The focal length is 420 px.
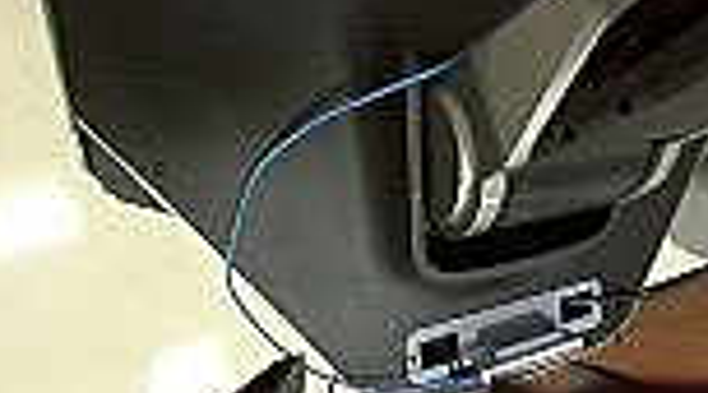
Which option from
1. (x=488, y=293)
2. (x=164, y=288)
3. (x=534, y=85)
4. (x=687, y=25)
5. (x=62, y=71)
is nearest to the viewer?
(x=687, y=25)

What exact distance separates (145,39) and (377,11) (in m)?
0.163

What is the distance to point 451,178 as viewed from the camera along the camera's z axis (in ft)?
0.924

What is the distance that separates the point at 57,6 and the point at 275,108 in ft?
0.486

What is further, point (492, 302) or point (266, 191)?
point (492, 302)

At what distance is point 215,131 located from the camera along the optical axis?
0.303 m

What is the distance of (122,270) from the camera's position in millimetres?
621

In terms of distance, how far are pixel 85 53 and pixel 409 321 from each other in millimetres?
316

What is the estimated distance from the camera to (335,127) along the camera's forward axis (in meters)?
0.318

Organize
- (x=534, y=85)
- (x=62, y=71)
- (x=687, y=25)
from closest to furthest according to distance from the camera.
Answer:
1. (x=687, y=25)
2. (x=534, y=85)
3. (x=62, y=71)

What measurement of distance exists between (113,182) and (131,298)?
38.2 centimetres

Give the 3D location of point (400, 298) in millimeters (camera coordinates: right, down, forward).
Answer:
(40, 87, 359)

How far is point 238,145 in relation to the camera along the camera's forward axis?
307mm

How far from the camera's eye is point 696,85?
0.166 metres

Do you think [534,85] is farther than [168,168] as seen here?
No

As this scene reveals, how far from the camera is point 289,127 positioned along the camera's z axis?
1.022 ft

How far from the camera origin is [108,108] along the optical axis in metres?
0.287

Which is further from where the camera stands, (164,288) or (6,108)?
(164,288)

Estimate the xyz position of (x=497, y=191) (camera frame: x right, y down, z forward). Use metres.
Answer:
(0.093, -0.003, 0.270)

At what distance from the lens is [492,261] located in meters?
0.361

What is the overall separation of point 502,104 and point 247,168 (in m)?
0.181

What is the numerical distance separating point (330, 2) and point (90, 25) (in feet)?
0.529

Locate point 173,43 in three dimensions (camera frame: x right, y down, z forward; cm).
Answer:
(-12.4, -10.5, 29.1)
